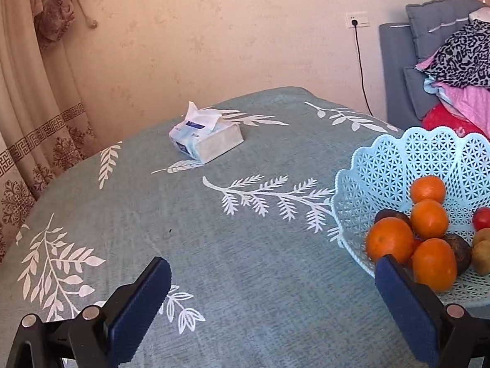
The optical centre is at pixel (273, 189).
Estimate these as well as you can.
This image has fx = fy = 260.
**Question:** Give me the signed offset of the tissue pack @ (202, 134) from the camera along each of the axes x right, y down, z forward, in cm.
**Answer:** [-11.5, -8.3, 40.4]

